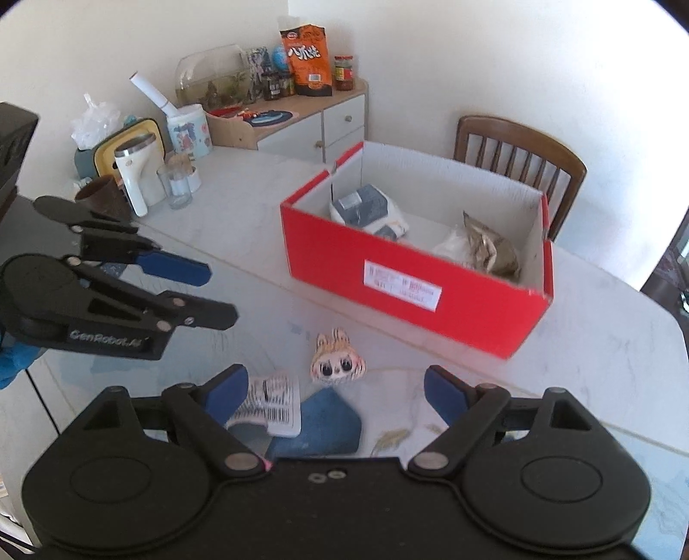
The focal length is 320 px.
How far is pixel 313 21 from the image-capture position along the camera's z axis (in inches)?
34.74

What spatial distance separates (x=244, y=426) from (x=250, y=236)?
0.281 metres

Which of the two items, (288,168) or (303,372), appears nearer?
(303,372)

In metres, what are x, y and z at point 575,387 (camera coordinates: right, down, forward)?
(0.271, 0.107, 0.280)

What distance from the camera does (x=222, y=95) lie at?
764mm

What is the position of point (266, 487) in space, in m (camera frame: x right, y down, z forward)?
(-0.013, 0.035, 0.050)

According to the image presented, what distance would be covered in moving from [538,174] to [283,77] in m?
0.903

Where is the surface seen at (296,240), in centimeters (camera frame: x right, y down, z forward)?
(-4.3, -5.7, 33.9)

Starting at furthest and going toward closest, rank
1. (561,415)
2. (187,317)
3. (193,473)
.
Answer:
1. (187,317)
2. (561,415)
3. (193,473)

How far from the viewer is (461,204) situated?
42.7 cm

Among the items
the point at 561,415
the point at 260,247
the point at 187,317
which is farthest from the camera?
the point at 260,247

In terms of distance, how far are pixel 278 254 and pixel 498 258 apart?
286mm

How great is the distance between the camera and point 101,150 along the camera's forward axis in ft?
1.543

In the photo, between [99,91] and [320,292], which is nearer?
[320,292]

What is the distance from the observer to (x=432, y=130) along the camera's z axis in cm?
100.5

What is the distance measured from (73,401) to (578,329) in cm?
64.0

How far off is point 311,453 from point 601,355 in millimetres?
370

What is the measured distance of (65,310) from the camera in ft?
0.310

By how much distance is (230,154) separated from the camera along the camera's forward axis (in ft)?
2.202

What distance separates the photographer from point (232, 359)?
32.2cm

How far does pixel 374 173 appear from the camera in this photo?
46.2 cm

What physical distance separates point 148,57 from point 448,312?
923 mm

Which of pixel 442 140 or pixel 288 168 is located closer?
pixel 288 168
